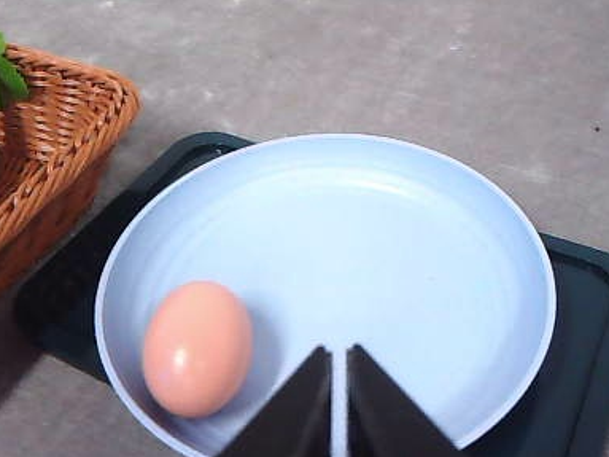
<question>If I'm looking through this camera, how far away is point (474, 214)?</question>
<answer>It's about 35.4 cm away.</answer>
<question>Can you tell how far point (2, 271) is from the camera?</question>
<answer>Close to 34.2 cm.</answer>
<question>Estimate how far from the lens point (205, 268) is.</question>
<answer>Looks like 35.4 cm.</answer>
